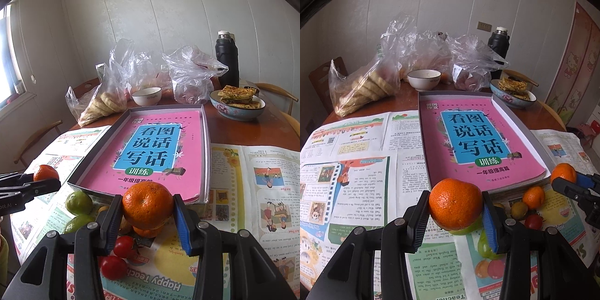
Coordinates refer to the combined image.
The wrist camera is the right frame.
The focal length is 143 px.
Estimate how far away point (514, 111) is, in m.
0.43
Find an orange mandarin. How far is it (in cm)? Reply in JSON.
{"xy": [455, 204], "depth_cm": 9.5}
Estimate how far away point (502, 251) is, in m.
0.07
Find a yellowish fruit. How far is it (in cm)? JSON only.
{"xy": [518, 210], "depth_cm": 18.0}
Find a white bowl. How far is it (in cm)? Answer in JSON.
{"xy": [424, 79], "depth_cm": 38.1}
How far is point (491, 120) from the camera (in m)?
0.34
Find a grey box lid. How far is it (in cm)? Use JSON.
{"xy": [518, 126], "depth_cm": 31.7}
